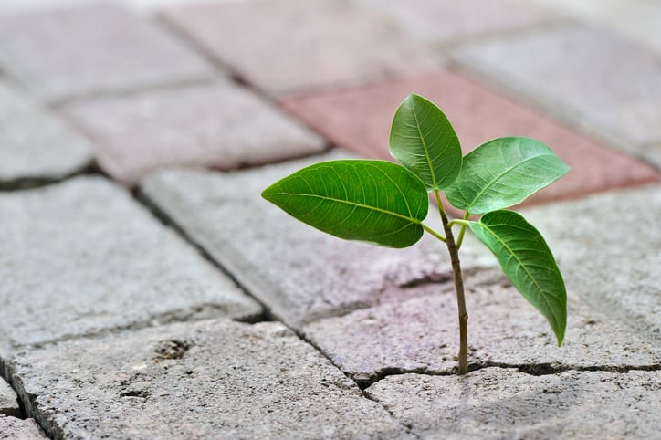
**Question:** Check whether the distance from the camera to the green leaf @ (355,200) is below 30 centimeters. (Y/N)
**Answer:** N.

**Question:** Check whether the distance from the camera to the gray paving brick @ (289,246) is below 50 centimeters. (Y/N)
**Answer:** N.

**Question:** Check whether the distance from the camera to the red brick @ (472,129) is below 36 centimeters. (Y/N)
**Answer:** N.

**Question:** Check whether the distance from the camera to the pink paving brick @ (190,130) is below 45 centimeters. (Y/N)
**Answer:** N.

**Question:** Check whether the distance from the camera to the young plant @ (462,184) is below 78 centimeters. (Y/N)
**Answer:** Y.

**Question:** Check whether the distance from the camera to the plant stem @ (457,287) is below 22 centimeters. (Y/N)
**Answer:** N.

